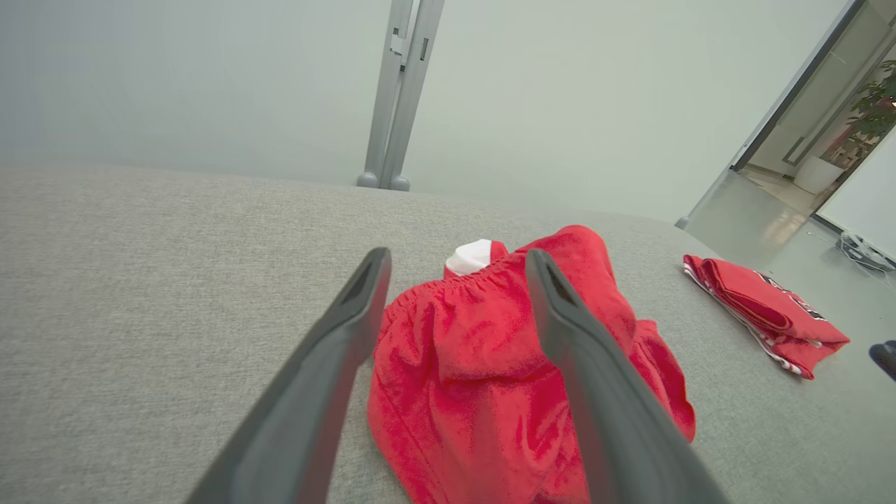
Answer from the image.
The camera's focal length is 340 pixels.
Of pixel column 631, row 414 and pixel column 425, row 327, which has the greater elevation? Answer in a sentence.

It's pixel column 631, row 414.

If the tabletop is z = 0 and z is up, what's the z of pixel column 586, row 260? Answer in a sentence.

It's 11.2 centimeters up.

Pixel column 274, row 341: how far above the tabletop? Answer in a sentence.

Its height is 0.0 centimeters.

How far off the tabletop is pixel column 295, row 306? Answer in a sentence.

Its height is 0.0 centimeters.

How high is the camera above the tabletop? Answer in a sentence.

It's 19.0 centimeters up.

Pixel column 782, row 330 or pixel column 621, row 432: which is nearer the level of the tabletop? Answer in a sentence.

Pixel column 782, row 330 is lower.

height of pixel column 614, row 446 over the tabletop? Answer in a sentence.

Its height is 14.0 centimeters.

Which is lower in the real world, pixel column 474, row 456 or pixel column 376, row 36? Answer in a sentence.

It's pixel column 474, row 456.

